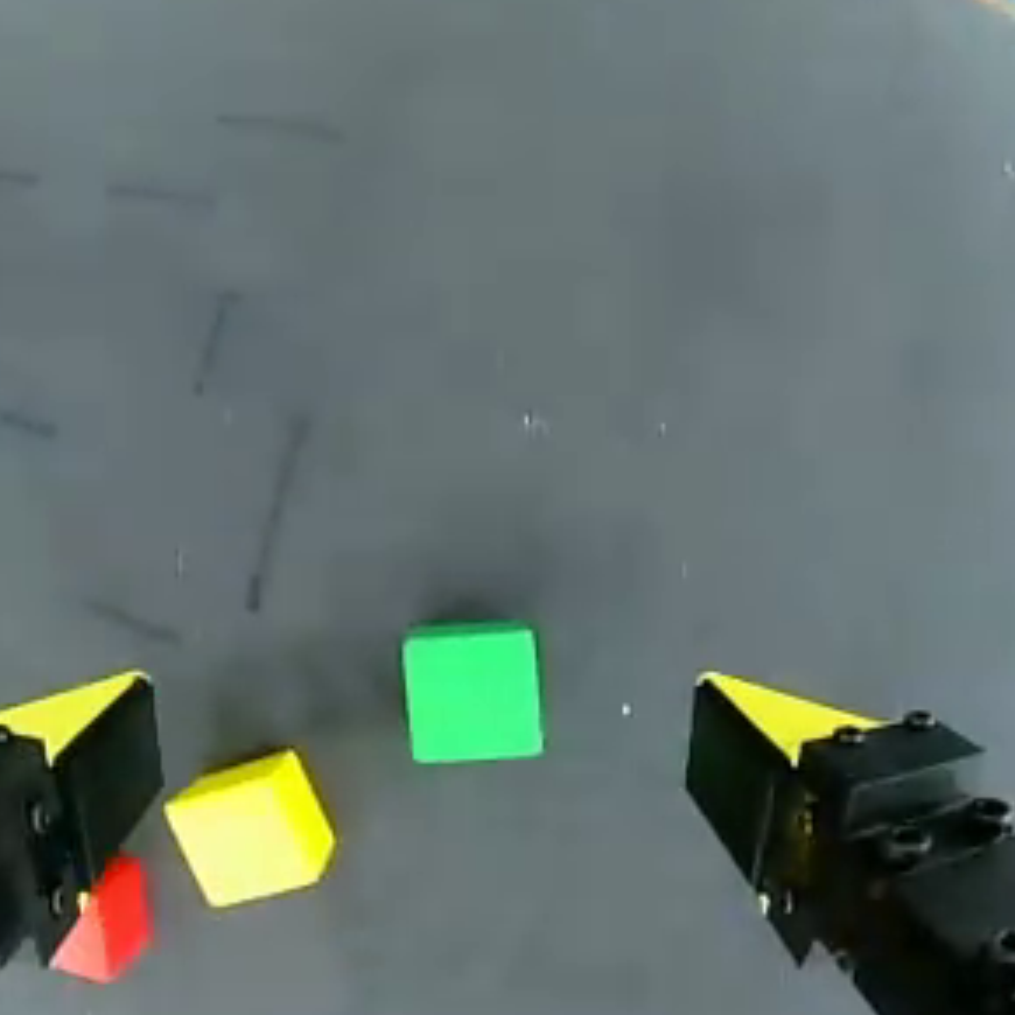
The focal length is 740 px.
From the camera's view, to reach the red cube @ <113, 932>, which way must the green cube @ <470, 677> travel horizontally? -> Left.
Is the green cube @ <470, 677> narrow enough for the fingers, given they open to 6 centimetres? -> Yep.
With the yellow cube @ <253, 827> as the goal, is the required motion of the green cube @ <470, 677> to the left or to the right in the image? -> Left.
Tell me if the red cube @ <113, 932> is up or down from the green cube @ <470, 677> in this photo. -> Down.
